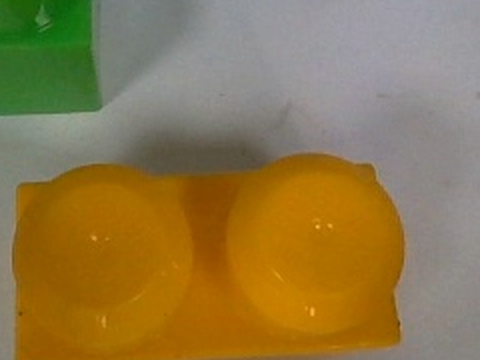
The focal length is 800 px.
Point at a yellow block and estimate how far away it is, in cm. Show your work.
Position in the image: (277, 261)
Edge pixels: (14, 270), (403, 250)
Size in the image = √((403 - 14)² + (270 - 250)²) = 390 px
Actual size ≈ 5.7 cm
Distance = focal length · actual size / size in the image = 800 · 5.7 / 390 = 11.7 cm
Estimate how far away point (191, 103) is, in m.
0.184
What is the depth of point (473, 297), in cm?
17.0
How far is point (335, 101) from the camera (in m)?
0.186
